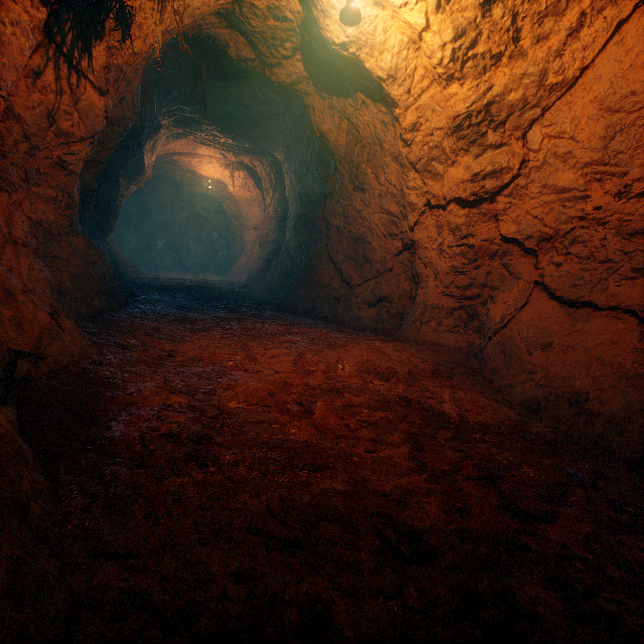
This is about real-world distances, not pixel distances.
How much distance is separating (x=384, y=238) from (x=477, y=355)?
3.09 m

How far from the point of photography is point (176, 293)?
27.2 ft

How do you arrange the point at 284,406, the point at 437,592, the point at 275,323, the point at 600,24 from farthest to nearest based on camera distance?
the point at 275,323, the point at 600,24, the point at 284,406, the point at 437,592

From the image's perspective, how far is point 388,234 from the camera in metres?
6.45

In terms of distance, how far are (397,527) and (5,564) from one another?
4.50 ft

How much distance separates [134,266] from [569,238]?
42.8 feet

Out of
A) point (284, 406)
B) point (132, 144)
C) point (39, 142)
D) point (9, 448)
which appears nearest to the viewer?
point (9, 448)

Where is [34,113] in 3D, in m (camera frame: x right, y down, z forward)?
(-3.07, -2.23, 3.44)

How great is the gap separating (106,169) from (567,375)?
9.32 meters

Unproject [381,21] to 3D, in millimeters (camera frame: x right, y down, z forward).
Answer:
(750, -3764, 4035)

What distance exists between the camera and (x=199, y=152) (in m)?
12.8

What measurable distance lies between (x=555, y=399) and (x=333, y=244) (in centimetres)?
564

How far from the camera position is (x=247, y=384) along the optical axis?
9.86 feet

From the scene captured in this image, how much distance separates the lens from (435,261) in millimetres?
5270

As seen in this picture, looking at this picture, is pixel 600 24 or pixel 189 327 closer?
pixel 600 24

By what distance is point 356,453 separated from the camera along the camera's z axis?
211cm

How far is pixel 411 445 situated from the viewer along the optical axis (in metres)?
2.29

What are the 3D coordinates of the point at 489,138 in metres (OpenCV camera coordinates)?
(2.16, -2.37, 4.16)

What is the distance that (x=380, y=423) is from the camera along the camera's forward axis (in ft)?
8.51

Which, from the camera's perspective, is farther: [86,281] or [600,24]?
[86,281]

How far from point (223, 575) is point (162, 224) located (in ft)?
62.3

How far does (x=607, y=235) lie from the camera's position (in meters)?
3.30

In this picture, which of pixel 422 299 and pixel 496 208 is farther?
pixel 422 299
